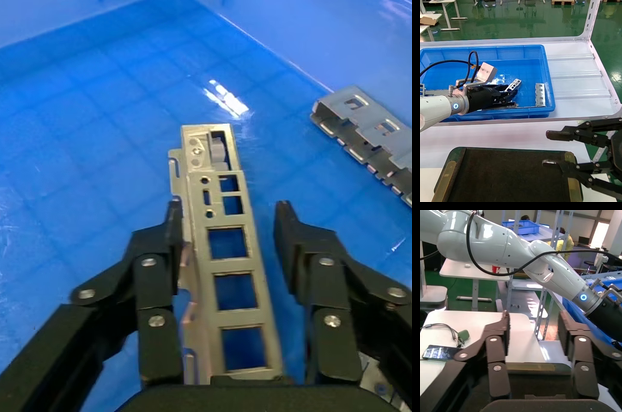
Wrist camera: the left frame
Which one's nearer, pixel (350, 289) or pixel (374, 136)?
pixel (350, 289)
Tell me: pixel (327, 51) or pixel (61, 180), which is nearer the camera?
pixel (61, 180)
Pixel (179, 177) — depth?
19.0 cm
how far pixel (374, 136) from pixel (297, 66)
8.4 cm
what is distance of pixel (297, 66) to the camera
25.4 cm
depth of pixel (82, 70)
23.8 cm
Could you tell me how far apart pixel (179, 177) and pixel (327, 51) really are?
13.0 cm
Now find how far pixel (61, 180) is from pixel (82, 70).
8.8 cm
